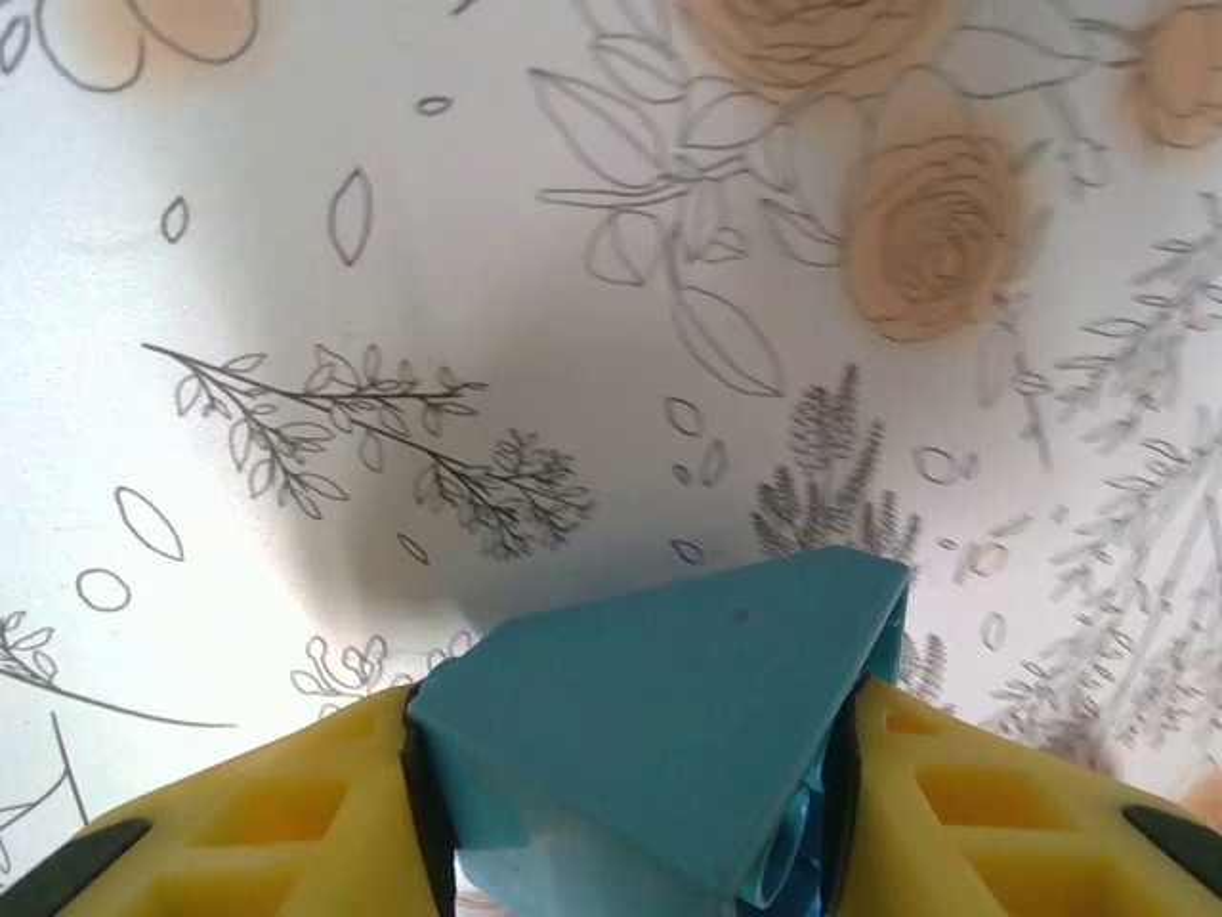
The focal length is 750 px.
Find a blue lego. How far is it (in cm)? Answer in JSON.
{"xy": [631, 774], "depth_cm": 6.8}
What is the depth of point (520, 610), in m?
0.108
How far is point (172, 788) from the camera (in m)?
0.068
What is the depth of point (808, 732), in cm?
7.6
